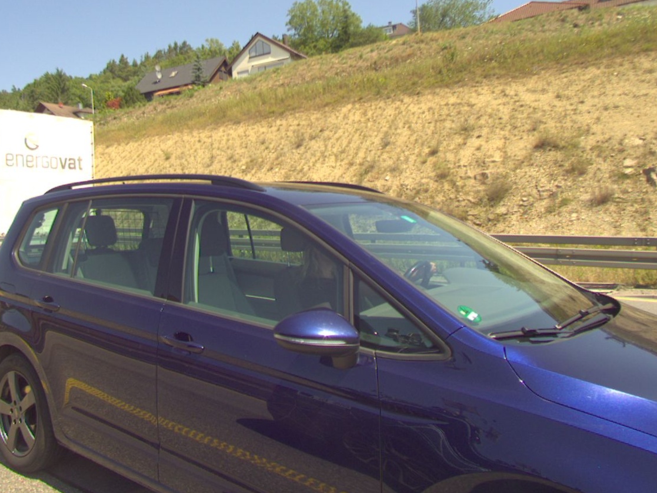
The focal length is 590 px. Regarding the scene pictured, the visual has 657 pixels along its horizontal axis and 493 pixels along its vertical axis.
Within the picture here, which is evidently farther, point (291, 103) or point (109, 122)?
point (291, 103)

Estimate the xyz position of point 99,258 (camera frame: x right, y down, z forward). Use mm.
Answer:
(-1758, 98, 4319)

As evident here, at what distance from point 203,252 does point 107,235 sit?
1.05 meters

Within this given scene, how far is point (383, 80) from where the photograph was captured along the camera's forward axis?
89.8 feet

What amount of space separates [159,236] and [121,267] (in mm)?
2097

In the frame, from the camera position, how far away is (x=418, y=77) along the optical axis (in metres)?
26.8

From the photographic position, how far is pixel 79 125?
412 inches

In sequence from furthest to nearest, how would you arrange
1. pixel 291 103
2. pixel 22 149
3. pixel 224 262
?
pixel 291 103
pixel 22 149
pixel 224 262

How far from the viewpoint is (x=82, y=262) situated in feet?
13.8

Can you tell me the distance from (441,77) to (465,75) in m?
1.01

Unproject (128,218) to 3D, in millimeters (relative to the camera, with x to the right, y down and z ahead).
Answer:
(-971, -128, 2751)

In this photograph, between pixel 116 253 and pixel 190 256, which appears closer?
pixel 190 256

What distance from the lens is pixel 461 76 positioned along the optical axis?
2533 cm

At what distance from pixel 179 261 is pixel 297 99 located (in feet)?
88.6

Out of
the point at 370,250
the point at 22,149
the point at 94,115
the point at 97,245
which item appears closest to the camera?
the point at 370,250

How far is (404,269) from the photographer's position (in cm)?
352

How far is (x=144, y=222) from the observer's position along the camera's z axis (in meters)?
2.71

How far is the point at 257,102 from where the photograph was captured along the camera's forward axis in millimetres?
31229

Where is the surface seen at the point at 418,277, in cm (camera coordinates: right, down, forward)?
(51, 17, 357)

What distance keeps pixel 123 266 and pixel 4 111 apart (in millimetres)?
6661

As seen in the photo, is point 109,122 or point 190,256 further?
point 109,122

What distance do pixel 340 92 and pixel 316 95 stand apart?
1.51 m

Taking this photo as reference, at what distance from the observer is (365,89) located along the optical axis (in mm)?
27742
